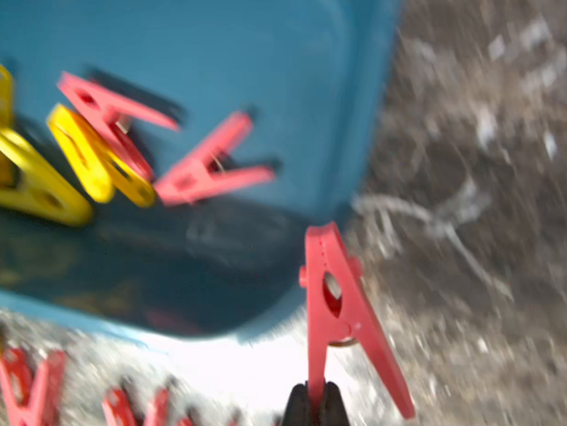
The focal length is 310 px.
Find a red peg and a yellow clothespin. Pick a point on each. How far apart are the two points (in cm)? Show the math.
Red peg: pixel (197, 179), depth ≈ 14.6 cm
Yellow clothespin: pixel (103, 172), depth ≈ 13.5 cm
Offset in the image plane ≈ 3.8 cm
Depth offset = 14.6 - 13.5 = 1.1 cm
Distance = √(offset in the image plane² + depth offset²) = √(3.8² + 1.1²) = 4.0 cm
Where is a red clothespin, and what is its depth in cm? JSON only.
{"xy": [33, 413], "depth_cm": 16.4}
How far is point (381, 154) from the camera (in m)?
0.153
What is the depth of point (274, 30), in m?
0.150
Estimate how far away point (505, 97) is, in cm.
14.7
